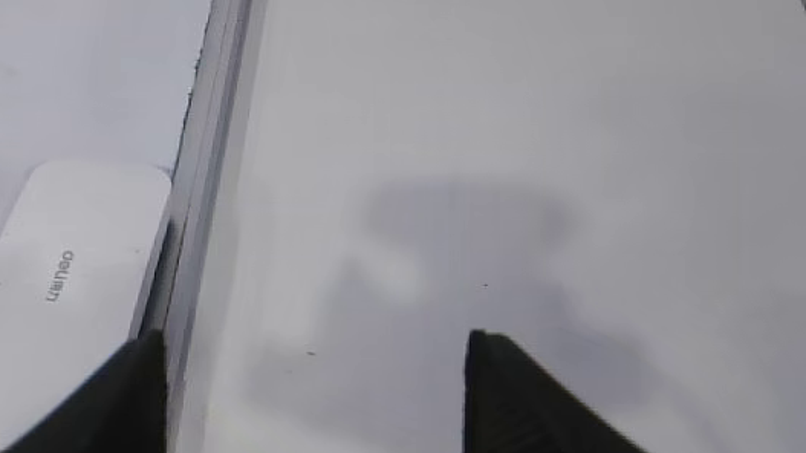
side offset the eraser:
left: 0.097 meters
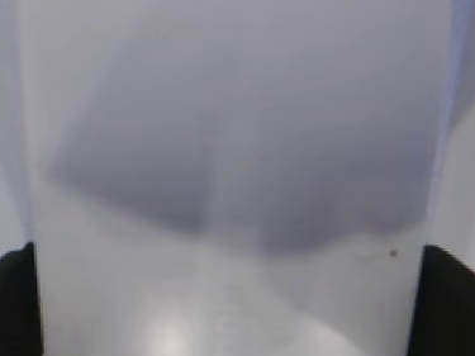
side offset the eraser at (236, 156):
right: 0.002 meters
